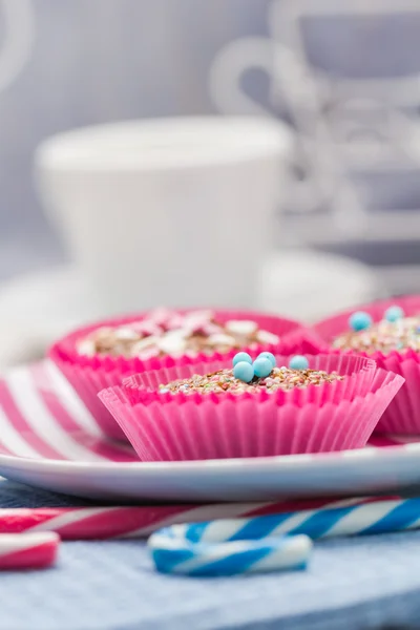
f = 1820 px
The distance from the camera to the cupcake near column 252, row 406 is 412 mm.
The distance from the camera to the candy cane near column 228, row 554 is 367 mm.
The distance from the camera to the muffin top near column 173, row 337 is 496 mm.
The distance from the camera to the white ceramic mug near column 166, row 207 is 684 mm.
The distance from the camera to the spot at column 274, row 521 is 385 mm.
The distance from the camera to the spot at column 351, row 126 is 1023 mm.
